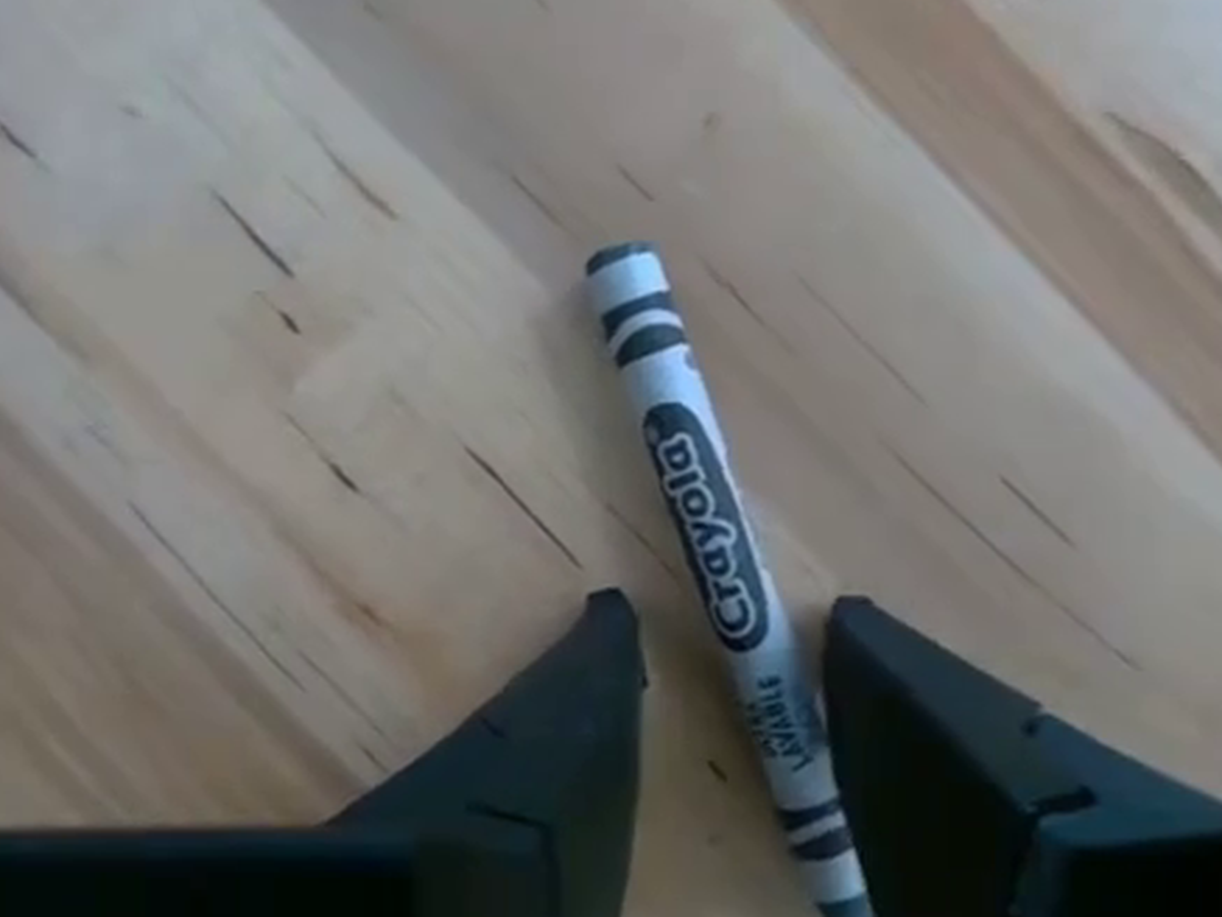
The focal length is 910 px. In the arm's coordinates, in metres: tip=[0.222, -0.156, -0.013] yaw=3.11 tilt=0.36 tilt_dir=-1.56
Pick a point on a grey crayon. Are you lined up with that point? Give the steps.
Grey crayon: pixel (708, 568)
Where the gripper would land: (743, 636)
Gap right in the picture ≈ -0.004 m
Gap up in the picture ≈ 0.009 m
Picture right, in the arm's axes = (cos(yaw), sin(yaw)) = (cos(3.11), sin(3.11)) = (-1.000, 0.032)
Picture up, in the arm's axes = (-sin(yaw), cos(yaw)) = (-0.032, -1.000)
Move = gap right · picture right + gap up · picture up = -0.004 · (-1.000, 0.032) + 0.009 · (-0.032, -1.000) = (0.004, -0.009) m
New position = tip + move = (0.222, -0.156) + (0.004, -0.009) = (0.226, -0.165) m
Distance to move = √(0.004² + (-0.009)²) = 0.010 m
Lined up (within 0.02 m)? 0.010 < 0.02, so yes
